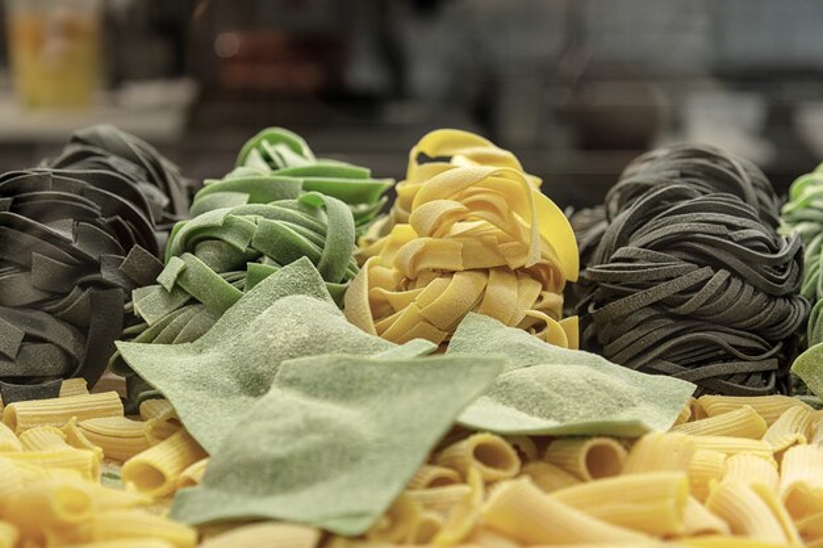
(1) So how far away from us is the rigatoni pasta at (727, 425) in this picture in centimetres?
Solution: 51.8 centimetres.
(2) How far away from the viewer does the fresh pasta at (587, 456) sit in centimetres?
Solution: 47.7 centimetres.
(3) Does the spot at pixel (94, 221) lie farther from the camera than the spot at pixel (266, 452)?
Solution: Yes.
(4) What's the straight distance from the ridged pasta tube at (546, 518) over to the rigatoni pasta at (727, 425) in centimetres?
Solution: 10.3 centimetres.
